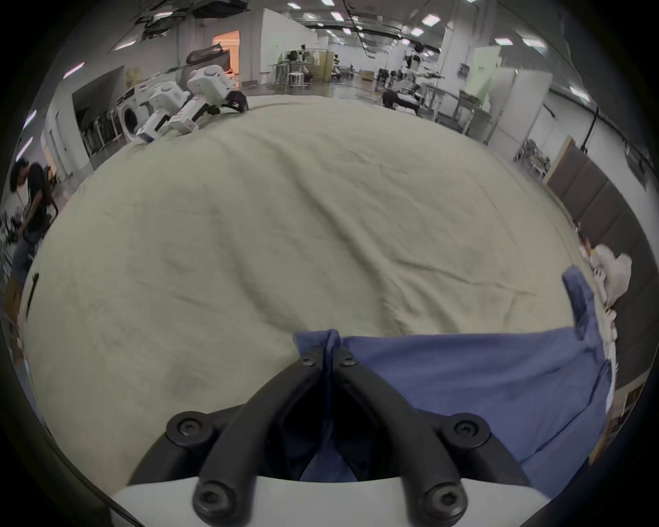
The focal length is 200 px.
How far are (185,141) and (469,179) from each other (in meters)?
0.578

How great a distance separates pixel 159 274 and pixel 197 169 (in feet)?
0.565

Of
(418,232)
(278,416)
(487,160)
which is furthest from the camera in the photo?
(487,160)

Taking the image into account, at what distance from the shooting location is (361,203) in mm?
184

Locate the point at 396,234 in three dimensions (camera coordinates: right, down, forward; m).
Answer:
(0.059, -0.026, 0.164)

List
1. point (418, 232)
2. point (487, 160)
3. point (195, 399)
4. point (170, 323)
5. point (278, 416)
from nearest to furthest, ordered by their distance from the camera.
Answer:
point (278, 416) < point (195, 399) < point (170, 323) < point (418, 232) < point (487, 160)

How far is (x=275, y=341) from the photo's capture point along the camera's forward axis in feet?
0.346

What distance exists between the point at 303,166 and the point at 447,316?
217mm

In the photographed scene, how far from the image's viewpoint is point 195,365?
0.089 metres

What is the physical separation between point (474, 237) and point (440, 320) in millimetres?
124

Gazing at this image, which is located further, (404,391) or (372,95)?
(372,95)

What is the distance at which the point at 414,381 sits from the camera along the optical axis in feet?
0.315

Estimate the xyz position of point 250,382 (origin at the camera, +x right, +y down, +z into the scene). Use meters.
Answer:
(-0.045, 0.066, 0.090)

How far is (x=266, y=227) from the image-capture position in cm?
15.4

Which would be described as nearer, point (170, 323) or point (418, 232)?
point (170, 323)

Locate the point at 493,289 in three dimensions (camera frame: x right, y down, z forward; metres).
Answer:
(0.156, 0.024, 0.142)

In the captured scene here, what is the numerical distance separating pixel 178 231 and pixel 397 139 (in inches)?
15.67

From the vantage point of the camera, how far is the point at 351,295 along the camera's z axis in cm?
12.7

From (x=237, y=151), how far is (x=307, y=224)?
19.7 centimetres

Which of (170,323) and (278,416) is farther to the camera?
(170,323)

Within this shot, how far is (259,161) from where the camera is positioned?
8.67 inches

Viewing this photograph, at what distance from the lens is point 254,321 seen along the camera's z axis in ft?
0.363

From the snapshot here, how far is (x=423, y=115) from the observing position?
2.658 m
